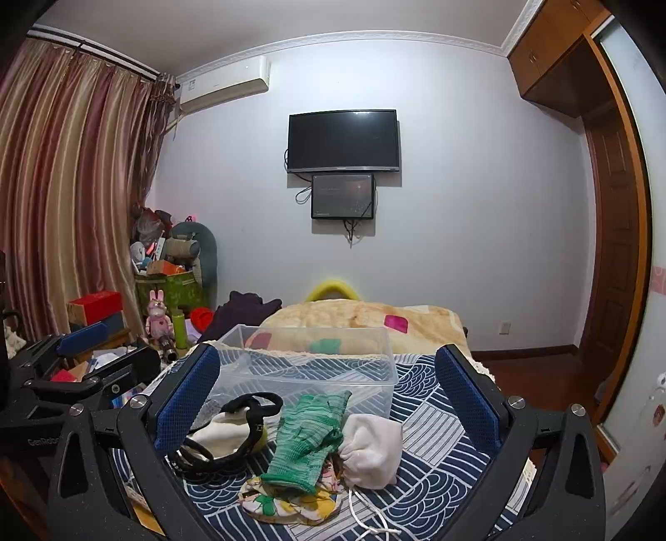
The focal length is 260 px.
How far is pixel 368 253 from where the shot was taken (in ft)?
5.366

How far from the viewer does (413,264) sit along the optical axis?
5.217ft

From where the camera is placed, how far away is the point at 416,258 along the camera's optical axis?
1.579 m

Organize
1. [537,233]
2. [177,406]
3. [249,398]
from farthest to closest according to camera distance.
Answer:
[537,233], [249,398], [177,406]

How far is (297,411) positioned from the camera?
0.226m

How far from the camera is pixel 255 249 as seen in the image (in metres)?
1.781

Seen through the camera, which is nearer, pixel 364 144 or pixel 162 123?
pixel 364 144

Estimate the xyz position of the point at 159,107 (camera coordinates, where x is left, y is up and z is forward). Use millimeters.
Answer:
(1495, 1520, 1565)

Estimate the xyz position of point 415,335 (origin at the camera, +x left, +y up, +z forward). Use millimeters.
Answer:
(-291, -192, 788)

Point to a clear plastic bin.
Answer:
(308, 366)

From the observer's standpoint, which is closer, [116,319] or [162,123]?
[116,319]

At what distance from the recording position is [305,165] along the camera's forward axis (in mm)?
1552

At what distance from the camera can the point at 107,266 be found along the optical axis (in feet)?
4.360

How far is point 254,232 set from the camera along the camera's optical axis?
69.29 inches

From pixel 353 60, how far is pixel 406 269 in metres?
1.607

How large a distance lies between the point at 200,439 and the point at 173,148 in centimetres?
239.8

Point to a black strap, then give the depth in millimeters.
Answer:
[253, 429], 196 millimeters

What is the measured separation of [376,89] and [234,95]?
111.3 centimetres

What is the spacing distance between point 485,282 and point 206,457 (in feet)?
5.866

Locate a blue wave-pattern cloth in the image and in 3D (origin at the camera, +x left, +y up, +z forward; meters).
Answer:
[429,420], at (-0.123, -0.172, 0.254)

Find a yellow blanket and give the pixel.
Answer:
(375, 321)

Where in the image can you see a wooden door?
[616,271]

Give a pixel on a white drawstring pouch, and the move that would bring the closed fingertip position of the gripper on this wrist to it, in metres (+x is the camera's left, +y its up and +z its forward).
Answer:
(375, 450), offset (-0.041, -0.112, 0.052)
